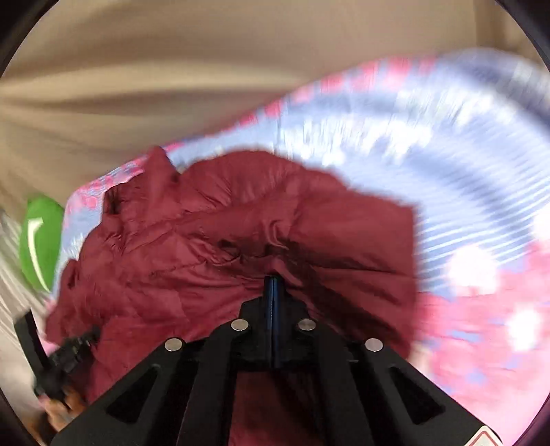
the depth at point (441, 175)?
15.5 cm
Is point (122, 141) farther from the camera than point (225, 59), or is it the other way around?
point (122, 141)
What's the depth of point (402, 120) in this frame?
18.0 cm
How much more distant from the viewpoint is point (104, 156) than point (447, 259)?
14.4 cm
